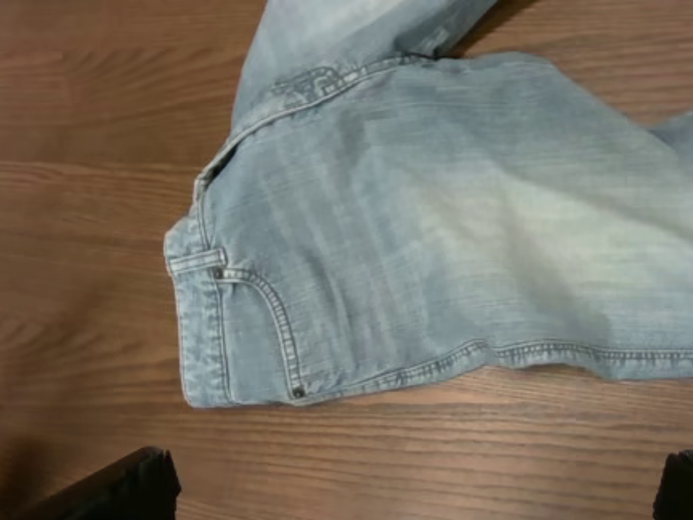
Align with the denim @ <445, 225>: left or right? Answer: right
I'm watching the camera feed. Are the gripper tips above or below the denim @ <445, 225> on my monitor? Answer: below
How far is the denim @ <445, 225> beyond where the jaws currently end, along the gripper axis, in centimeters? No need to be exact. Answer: around 30 centimeters
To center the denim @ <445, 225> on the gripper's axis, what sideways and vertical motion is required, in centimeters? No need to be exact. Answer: right: 2 centimeters, down: 5 centimeters
